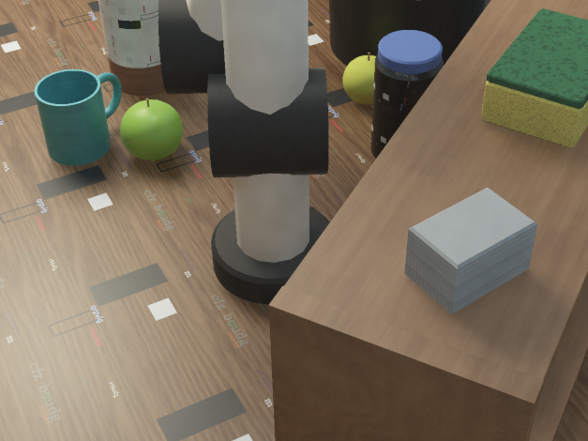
Question: How far away does the sponge at x=554, y=77 sit from the point where this was shot?
Answer: Roughly 25.1 inches.

Question: Let me know the depth of the mug at x=79, y=121.
Answer: I'd estimate 41.5 inches.

Question: In this picture, how far from the camera is the spot at x=248, y=77?
Answer: That's 31.2 inches.

Question: How far away from the viewer does the spot at x=389, y=10 sit?
Answer: Roughly 44.9 inches from the viewpoint.

Question: What's the depth of the block at x=469, y=250 in this frame?
Answer: 20.4 inches, roughly.

Question: Does the spot at x=385, y=22 or the spot at x=390, y=438 sit farther from the camera?
Answer: I think the spot at x=385, y=22.

Question: The spot at x=428, y=69 is how far from the camera?
Answer: 39.0 inches from the camera.

